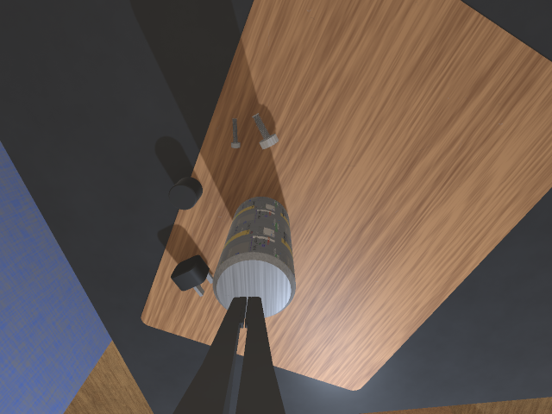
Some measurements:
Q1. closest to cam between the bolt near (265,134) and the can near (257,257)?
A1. can

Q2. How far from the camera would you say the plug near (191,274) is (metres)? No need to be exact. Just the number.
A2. 0.31

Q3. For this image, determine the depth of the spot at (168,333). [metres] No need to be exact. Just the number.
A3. 0.39

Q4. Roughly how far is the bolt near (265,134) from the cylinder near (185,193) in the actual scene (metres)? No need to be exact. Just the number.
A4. 0.10

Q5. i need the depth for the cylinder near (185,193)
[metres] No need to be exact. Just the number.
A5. 0.27

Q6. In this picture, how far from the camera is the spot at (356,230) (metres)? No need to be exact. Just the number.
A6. 0.32

